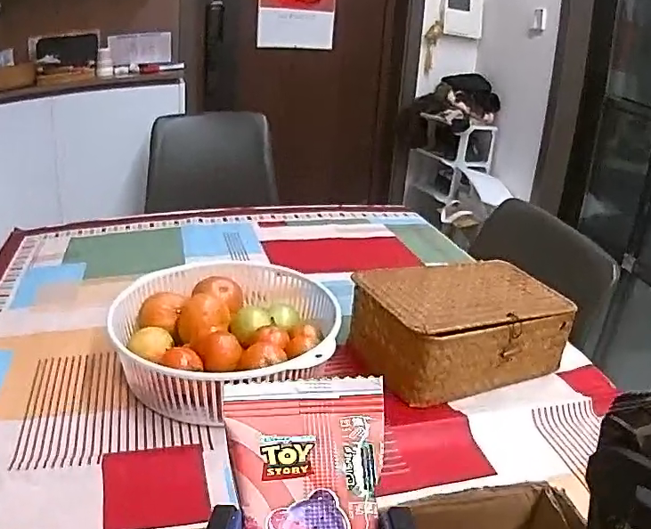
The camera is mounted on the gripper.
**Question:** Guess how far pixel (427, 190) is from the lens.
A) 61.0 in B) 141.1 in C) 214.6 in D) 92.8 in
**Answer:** D)

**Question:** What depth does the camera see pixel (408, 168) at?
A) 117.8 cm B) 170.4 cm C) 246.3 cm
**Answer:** C)

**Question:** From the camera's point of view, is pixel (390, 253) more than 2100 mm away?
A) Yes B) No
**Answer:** B)

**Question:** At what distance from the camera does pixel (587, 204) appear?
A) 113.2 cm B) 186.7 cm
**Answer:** B)

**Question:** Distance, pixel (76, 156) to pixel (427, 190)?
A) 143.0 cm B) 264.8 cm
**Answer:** A)

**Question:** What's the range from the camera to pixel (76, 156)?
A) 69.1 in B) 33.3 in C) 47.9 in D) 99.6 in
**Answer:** A)

